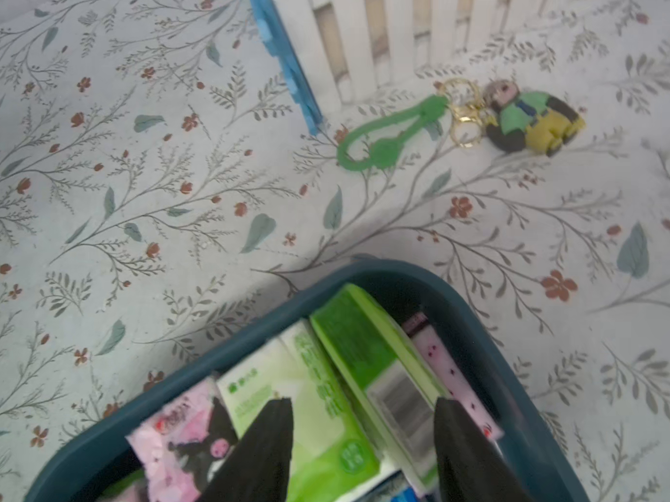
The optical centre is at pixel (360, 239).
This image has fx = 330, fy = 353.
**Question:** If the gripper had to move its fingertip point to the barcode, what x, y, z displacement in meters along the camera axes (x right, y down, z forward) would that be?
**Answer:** [0.017, 0.011, 0.031]

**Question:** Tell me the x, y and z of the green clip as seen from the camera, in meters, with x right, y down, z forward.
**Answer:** [0.017, -0.064, 0.249]

